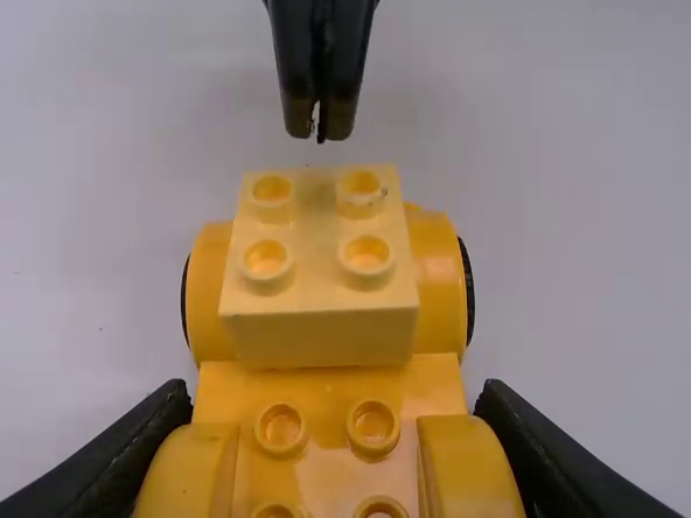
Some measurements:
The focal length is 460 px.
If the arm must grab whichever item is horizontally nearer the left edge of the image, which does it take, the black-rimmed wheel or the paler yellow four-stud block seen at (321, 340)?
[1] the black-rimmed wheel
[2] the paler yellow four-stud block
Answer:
[2]
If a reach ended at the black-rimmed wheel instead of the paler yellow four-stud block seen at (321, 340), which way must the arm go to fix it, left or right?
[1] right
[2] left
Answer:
[2]
